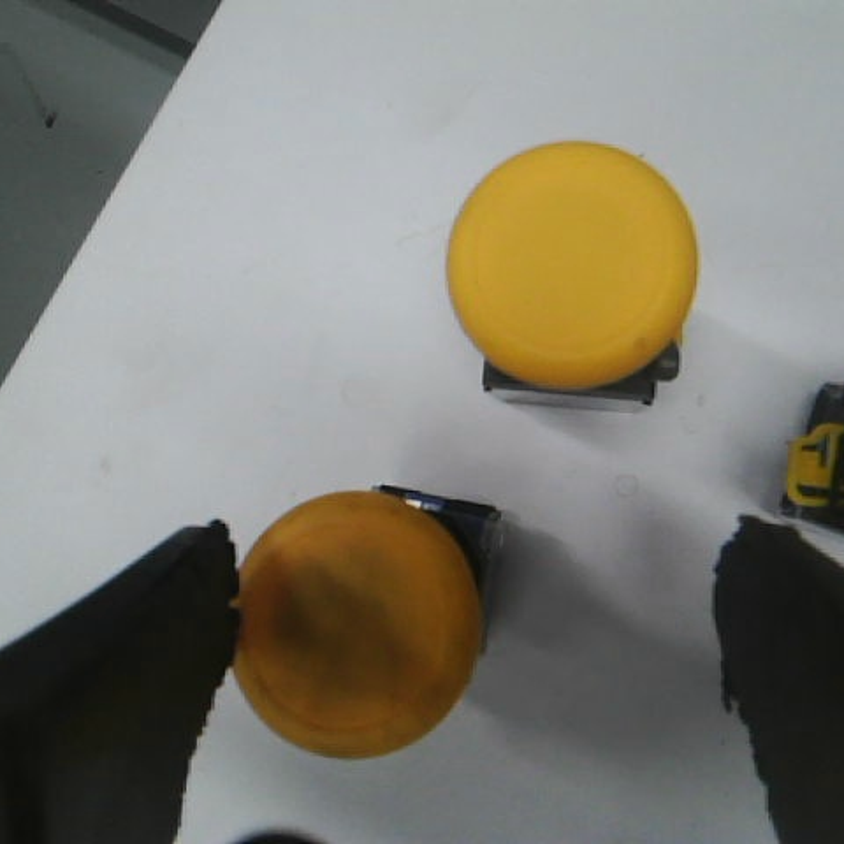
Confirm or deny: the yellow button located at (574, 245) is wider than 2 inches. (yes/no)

no

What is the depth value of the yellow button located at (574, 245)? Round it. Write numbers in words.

five inches

